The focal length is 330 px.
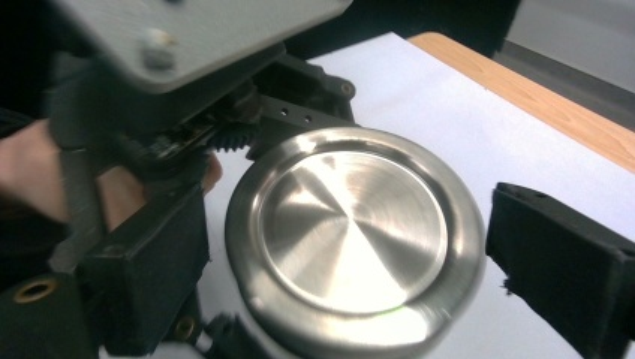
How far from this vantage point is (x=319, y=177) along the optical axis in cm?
8.5

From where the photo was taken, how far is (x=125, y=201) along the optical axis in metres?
0.096

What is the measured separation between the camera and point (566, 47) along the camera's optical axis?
146.8 centimetres

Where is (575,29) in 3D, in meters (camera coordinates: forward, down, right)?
(1.412, -0.656, 1.131)

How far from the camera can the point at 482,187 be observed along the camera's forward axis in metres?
0.328

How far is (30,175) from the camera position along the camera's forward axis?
131mm

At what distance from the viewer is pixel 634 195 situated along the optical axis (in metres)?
0.312

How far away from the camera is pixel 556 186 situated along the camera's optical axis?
1.065ft

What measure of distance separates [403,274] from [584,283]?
0.038 meters

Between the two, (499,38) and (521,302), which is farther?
(499,38)

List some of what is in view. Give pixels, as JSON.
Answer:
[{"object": "lid", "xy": [352, 240]}]

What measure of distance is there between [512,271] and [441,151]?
0.958 feet

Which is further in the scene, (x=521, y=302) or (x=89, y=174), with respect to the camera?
(x=521, y=302)

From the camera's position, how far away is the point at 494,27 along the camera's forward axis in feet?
4.981

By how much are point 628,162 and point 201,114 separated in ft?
1.533

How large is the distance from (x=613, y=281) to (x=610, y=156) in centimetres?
41.7

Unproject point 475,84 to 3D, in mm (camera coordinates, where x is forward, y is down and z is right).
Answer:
(445, -130, 218)

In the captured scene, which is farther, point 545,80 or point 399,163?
point 545,80
